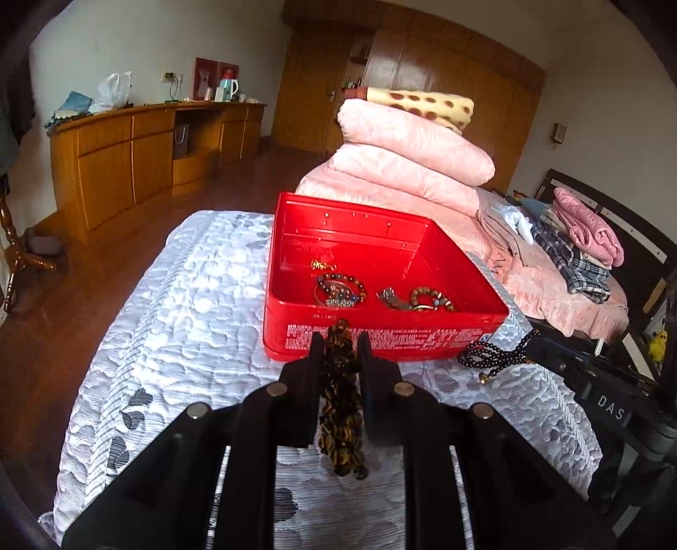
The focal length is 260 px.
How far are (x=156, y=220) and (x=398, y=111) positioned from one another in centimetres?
141.2

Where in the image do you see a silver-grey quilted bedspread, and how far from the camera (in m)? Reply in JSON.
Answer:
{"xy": [190, 305], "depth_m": 0.231}

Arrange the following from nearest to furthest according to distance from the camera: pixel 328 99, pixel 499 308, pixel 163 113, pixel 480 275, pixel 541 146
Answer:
pixel 499 308, pixel 480 275, pixel 163 113, pixel 541 146, pixel 328 99

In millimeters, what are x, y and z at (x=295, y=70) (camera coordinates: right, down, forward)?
(-681, -3157, 2987)

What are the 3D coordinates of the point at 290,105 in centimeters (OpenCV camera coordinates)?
(-78.1, -265.5, 332.0)

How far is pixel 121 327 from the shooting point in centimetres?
18.2

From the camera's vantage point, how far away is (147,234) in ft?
3.682

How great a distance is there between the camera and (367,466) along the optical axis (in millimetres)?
152

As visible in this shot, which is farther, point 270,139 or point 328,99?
point 270,139

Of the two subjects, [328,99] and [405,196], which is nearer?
[405,196]

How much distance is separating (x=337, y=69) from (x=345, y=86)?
1.192 ft

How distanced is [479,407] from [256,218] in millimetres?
417

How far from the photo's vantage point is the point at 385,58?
2.382m

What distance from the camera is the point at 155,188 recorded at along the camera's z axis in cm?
131.6

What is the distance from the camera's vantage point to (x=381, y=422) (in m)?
0.071

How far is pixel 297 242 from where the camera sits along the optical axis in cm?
37.7

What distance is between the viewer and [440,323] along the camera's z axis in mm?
215

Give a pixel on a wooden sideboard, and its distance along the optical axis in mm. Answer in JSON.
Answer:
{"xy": [140, 148], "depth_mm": 1040}

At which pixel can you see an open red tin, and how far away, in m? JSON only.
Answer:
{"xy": [381, 334], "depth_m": 0.207}

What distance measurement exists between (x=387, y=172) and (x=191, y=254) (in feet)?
2.683
